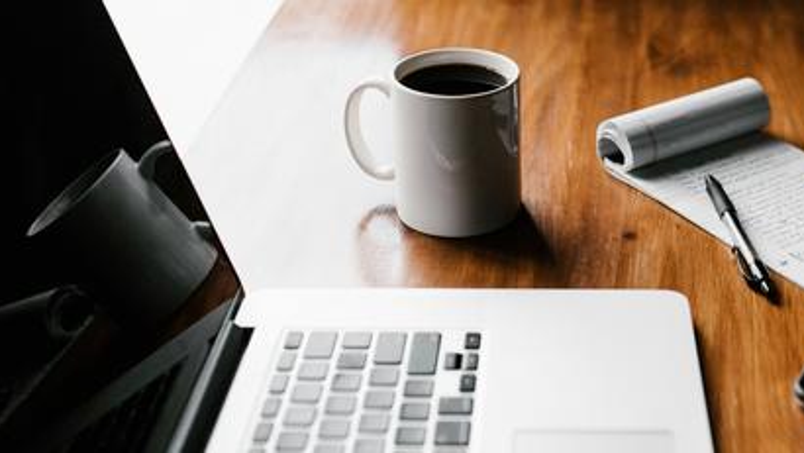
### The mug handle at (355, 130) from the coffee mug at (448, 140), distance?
Approximately 8.4 cm

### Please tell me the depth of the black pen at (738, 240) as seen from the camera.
Approximately 96.4 cm

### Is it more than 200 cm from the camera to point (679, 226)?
No

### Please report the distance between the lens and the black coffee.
Approximately 96.5 cm

